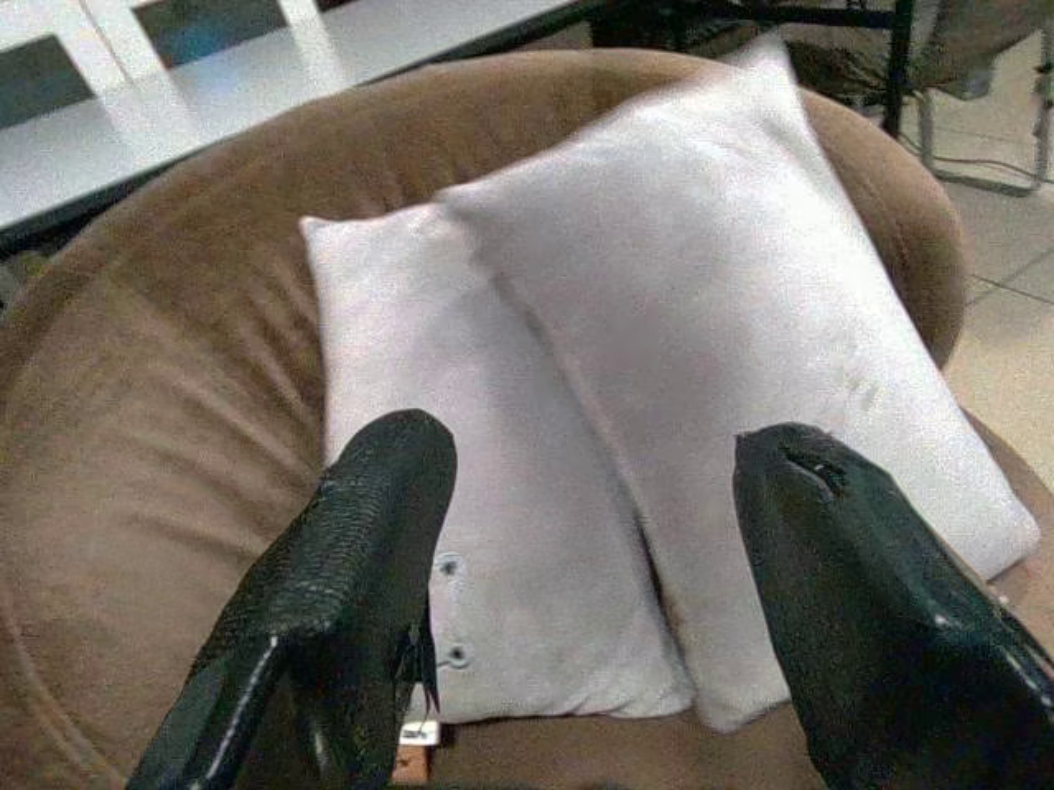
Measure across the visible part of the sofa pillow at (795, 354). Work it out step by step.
True size ≈ 23.3 cm
Edges: (610, 449), (897, 302)
Size in the image = √((897 - 610)² + (449 - 302)²) = 322 px
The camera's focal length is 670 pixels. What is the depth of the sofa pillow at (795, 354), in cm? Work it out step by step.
Distance = focal length × true size / size in the image = 670 × 23.3 / 322 = 48.5 cm
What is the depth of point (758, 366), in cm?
45.9
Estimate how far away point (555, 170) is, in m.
0.492
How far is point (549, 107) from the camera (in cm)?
65.9
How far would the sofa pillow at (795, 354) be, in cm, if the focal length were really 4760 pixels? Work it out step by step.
Distance = focal length × true size / size in the image = 4760 × 23.3 / 322 = 344.4 cm
